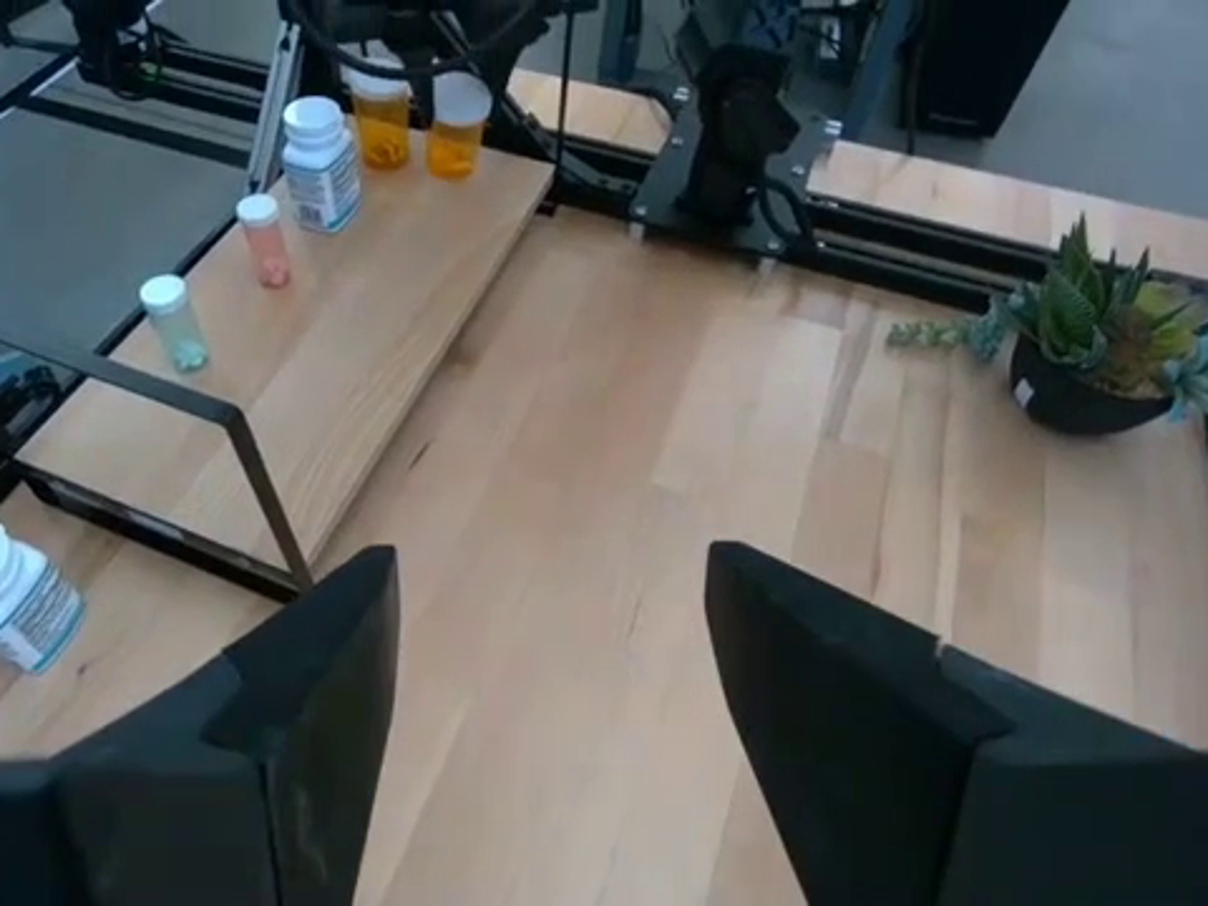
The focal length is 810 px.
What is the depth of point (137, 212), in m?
2.074
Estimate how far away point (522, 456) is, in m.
0.537
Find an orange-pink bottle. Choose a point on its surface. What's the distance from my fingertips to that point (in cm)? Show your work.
Where the fingertips would meet: at (568, 584), depth ≈ 10.9 cm
Orange-pink bottle: at (255, 210), depth ≈ 53.3 cm
Forward = object depth - fingertip depth = 53.3 - 10.9 = 42.4 cm
Right of the fingertips ≈ -16.5 cm
Down from the fingertips ≈ -17.5 cm
Straight-line distance = √(forward² + right² + down²) = √(42.4² + (-16.5)² + (-17.5)²) = 48.7 cm
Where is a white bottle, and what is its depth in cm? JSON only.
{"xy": [11, 602], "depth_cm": 40.8}
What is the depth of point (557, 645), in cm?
45.6
